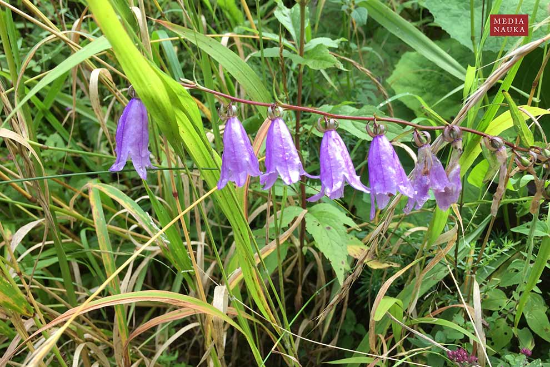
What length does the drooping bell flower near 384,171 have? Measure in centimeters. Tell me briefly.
3.4 centimetres, roughly.
